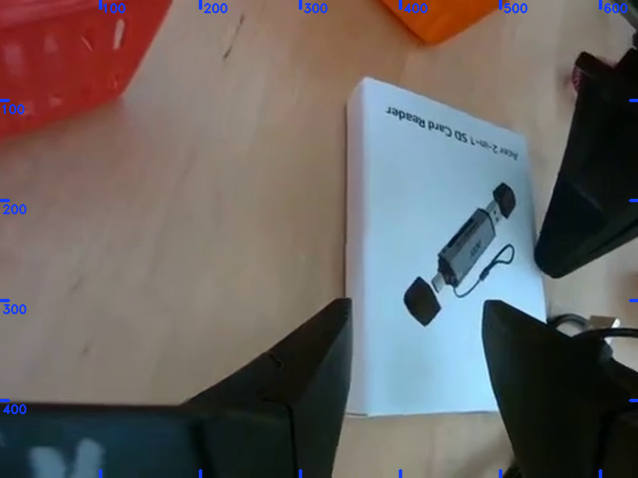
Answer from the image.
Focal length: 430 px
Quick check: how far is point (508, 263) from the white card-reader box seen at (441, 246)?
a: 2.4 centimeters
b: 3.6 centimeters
b: 3.6 centimeters
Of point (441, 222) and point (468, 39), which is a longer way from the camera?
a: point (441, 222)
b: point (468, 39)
b: point (468, 39)
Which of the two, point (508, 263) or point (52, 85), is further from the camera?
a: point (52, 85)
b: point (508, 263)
b: point (508, 263)
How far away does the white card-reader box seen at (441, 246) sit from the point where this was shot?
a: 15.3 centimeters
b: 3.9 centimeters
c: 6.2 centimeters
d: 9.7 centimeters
a: 15.3 centimeters
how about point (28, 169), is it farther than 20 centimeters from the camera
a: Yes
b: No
b: No
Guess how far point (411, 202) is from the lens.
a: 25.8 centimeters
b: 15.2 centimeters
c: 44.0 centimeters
b: 15.2 centimeters
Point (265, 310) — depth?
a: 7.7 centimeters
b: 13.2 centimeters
b: 13.2 centimeters
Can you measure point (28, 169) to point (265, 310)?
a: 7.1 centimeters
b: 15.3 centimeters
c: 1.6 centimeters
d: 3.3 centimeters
a: 7.1 centimeters
